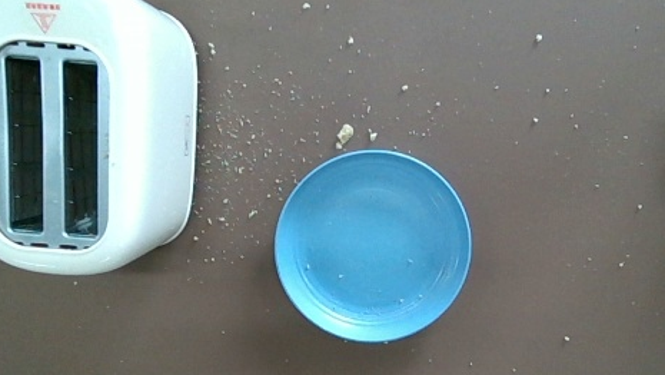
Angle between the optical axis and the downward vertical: 6°
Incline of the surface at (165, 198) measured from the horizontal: 89°
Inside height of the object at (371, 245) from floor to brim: 2.1 centimetres
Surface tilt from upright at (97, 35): 89°
